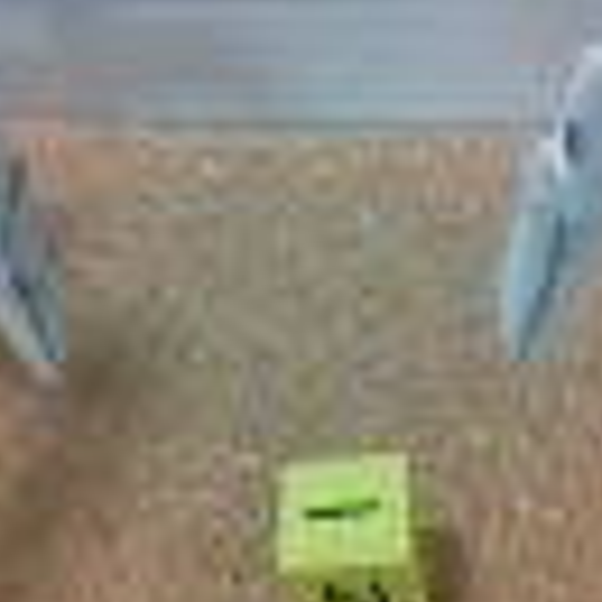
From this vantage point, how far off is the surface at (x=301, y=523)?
The range from the camera to the surface at (x=301, y=523) is 25 cm.
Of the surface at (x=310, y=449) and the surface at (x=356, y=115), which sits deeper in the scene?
When the surface at (x=310, y=449) and the surface at (x=356, y=115) are compared by camera distance, the farther is the surface at (x=356, y=115).
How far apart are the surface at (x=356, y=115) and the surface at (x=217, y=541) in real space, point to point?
A string stretched from the surface at (x=356, y=115) to the surface at (x=217, y=541) would measure 23 cm.
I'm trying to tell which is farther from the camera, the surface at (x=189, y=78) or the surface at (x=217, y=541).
Between the surface at (x=189, y=78) and the surface at (x=217, y=541), the object deeper in the scene is the surface at (x=189, y=78).
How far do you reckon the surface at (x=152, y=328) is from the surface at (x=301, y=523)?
The real-world distance between the surface at (x=152, y=328) and the surface at (x=301, y=523) is approximately 14 cm.
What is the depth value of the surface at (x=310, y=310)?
Measured from the camera, the surface at (x=310, y=310) is 36 cm away.
